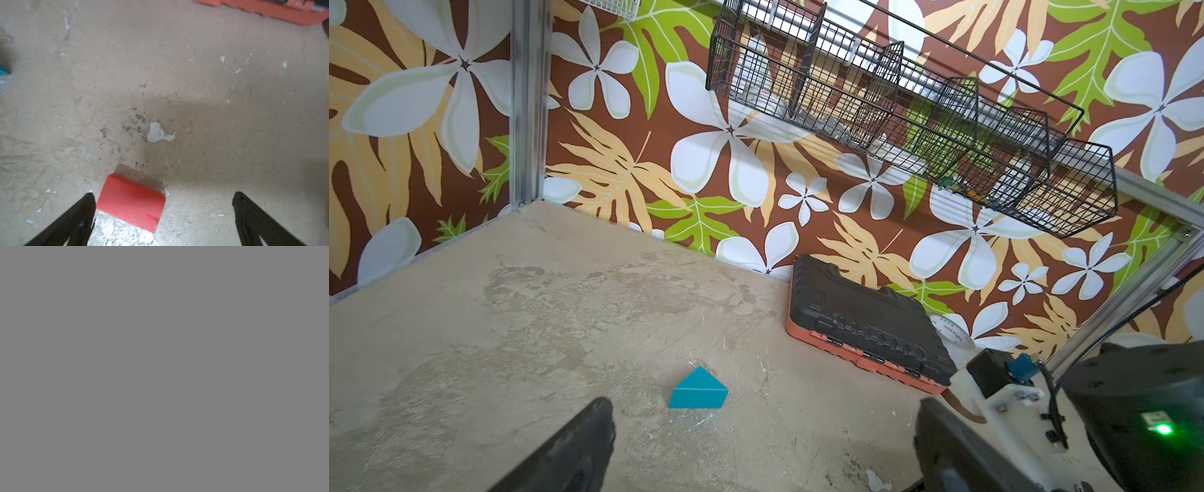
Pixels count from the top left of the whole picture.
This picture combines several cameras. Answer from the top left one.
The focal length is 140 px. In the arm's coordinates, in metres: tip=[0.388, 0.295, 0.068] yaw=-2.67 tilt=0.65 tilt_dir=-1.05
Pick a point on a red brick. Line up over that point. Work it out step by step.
Red brick: pixel (130, 202)
Going straight down, the gripper lands at: (163, 182)
Offset right in the picture ~ -0.031 m
Offset up in the picture ~ -0.014 m
Picture right, in the arm's axes = (cos(yaw), sin(yaw)) = (cos(-2.67), sin(-2.67)) = (-0.891, -0.454)
Picture up, in the arm's axes = (-sin(yaw), cos(yaw)) = (0.454, -0.891)
Move = offset right * picture right + offset up * picture up = -0.031 * (-0.891, -0.454) + (-0.014) * (0.454, -0.891) = (0.021, 0.027) m
Goal = tip + move = (0.388, 0.295) + (0.021, 0.027) = (0.409, 0.322) m
Distance to move = sqrt(0.021**2 + 0.027**2) = 0.034 m
Lined up before the move (within 0.02 m)? 0.034 >= 0.02, so no
